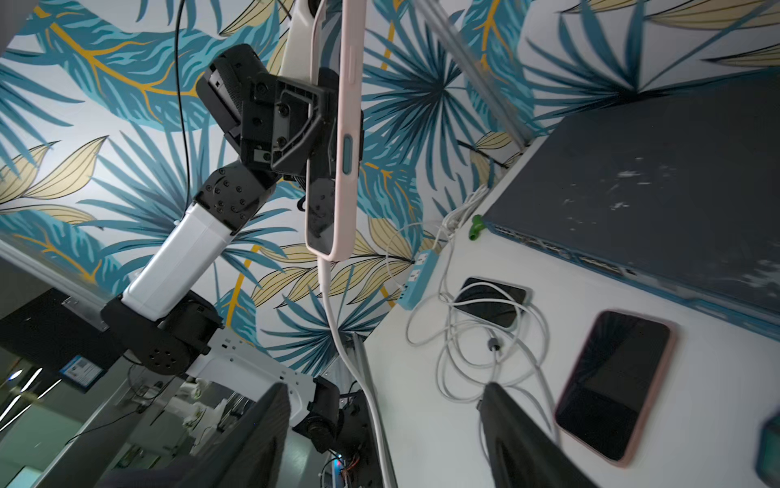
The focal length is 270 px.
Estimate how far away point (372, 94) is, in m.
0.690
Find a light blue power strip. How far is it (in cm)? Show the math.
Location: (423, 266)
Edges: (405, 308), (431, 249)
Span in the image = √((431 − 405)² + (308 − 249)²) = 64 px
Real span ≈ 16.2 cm
Depth = focal length × real span ÷ span in the image = 270 × 16.2 ÷ 64 = 68.3 cm
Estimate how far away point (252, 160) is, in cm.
25.9
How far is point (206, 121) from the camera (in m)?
0.619
